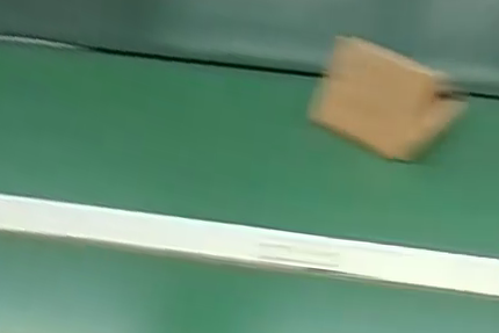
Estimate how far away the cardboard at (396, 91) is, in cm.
69.1
